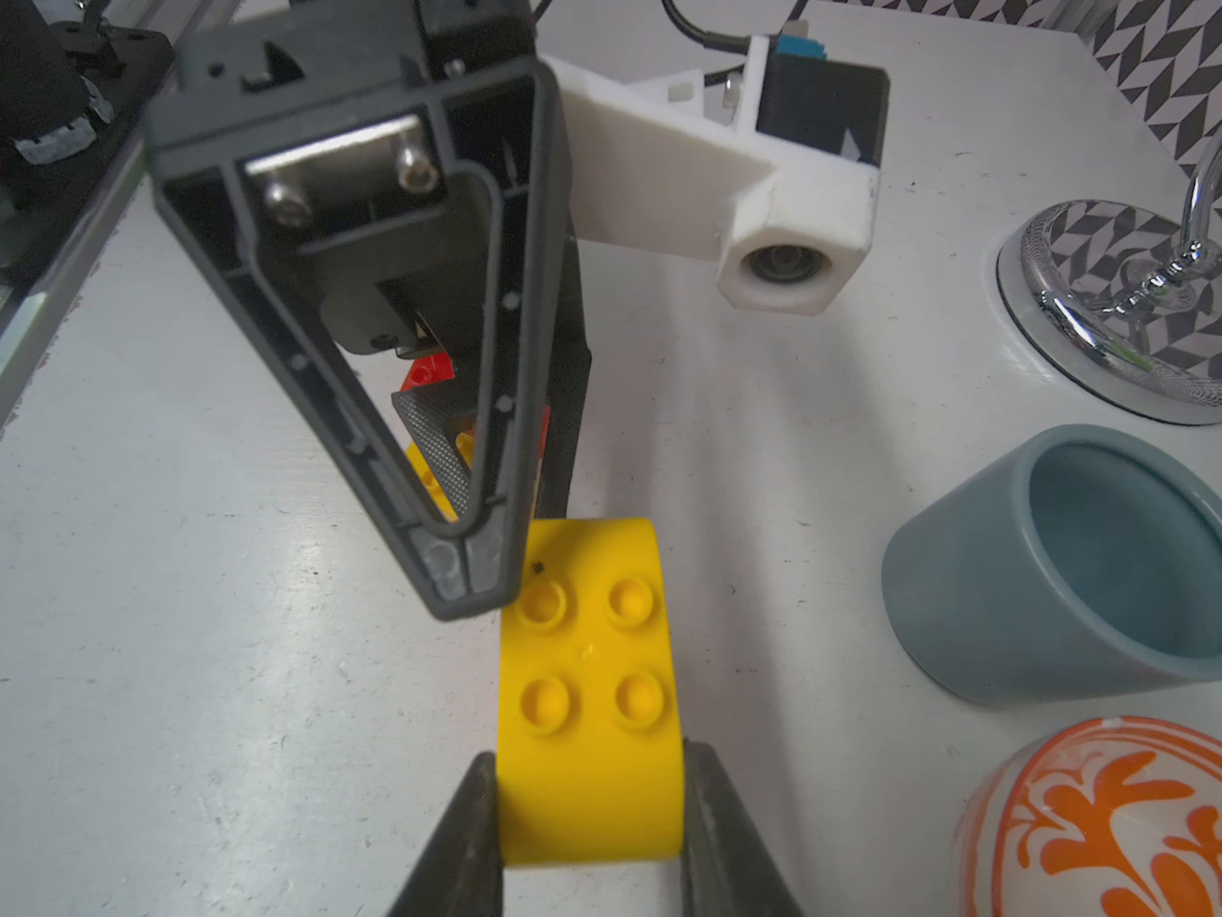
Input: Can you tell whether the yellow lego brick at pixel [591, 753] is broader than 3 inches? Reply YES or NO.
Output: NO.
Input: whats closer to the camera the yellow lego brick at pixel [591, 753] or the blue-grey cup at pixel [1090, 513]
Output: The yellow lego brick.
Input: distance the blue-grey cup at pixel [1090, 513] and the yellow lego brick at pixel [591, 753]
In inches, please.
Output: 7.8 inches.
